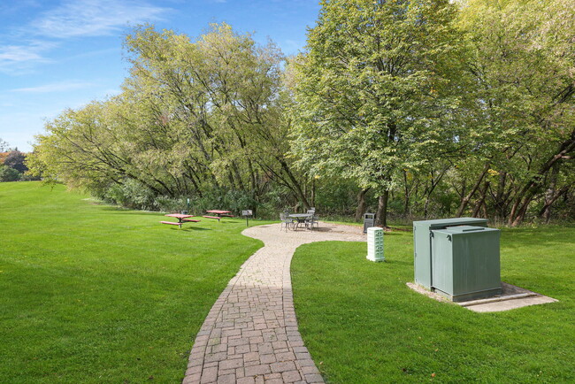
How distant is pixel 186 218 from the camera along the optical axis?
1681 centimetres

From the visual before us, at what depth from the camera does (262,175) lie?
2669 cm

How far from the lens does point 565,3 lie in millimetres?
13711

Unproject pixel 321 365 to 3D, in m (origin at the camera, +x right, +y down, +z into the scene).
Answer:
(0.41, 2.09, 3.66)

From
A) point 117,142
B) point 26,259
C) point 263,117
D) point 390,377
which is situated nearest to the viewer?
point 390,377

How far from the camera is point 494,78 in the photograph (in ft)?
49.9

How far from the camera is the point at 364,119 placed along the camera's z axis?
13898 millimetres

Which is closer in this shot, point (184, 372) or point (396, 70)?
point (184, 372)

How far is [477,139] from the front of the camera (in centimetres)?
1319

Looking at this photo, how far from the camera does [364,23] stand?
44.6 feet

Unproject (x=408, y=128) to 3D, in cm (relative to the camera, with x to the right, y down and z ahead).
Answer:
(524, -275, 1320)

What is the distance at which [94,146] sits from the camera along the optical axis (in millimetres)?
28344

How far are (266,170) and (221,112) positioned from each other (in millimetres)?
5671

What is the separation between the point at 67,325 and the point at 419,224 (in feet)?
21.5

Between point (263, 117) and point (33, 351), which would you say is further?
point (263, 117)

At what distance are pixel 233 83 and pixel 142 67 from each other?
30.3ft

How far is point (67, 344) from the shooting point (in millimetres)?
4164

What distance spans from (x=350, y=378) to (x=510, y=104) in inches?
564

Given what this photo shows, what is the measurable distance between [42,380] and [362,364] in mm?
3643

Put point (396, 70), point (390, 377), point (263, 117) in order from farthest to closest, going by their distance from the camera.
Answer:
point (263, 117)
point (396, 70)
point (390, 377)

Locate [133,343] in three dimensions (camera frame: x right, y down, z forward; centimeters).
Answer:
(-215, 211, 423)

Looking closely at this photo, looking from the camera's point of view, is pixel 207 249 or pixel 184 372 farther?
pixel 207 249

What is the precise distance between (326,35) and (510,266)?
12110 millimetres
